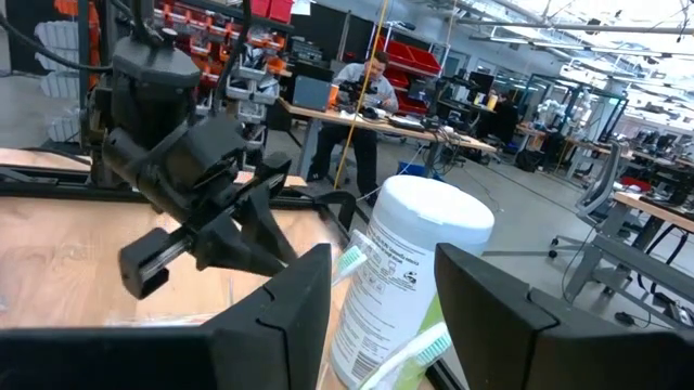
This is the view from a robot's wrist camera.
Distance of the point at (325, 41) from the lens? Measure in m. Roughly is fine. Its depth is about 4.85 metres.
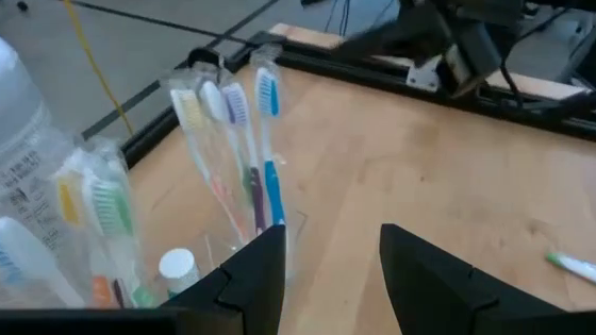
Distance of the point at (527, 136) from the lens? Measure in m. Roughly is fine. Its depth is about 0.50 metres.
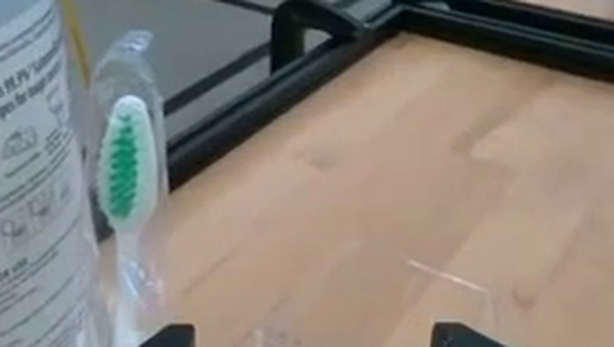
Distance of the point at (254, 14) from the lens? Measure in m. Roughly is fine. Its depth is about 2.79 metres.
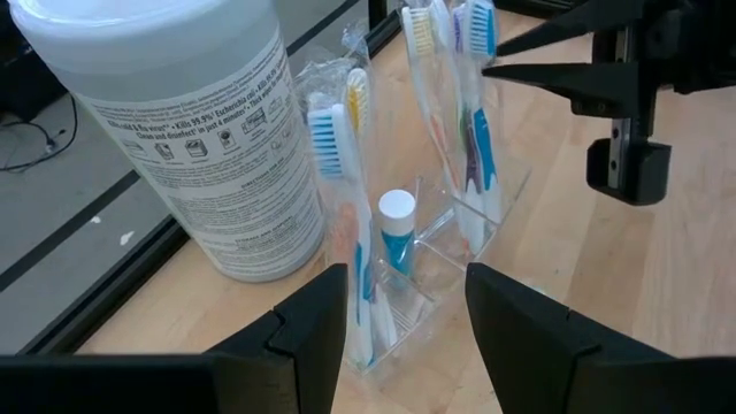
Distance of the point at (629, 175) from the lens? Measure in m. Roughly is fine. Its depth is about 0.21 metres.
